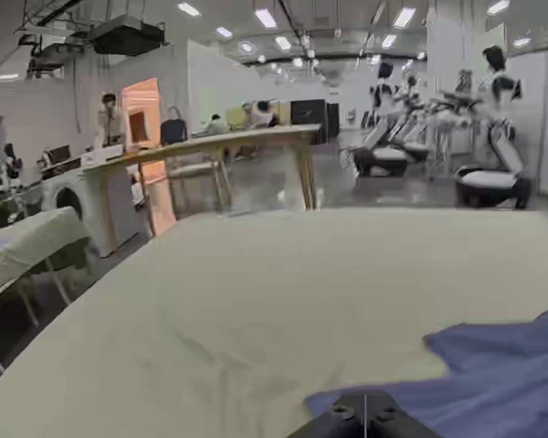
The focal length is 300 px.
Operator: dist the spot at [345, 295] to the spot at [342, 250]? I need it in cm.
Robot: 23.7 cm.
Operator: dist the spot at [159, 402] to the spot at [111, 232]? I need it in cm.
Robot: 222.6 cm.
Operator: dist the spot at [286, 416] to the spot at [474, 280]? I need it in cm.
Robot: 46.2 cm.
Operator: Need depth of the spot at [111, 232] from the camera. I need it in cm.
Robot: 228.1 cm.
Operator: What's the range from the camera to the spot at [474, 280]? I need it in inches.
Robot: 19.8 in.
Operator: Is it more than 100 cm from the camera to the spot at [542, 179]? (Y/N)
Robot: Y.
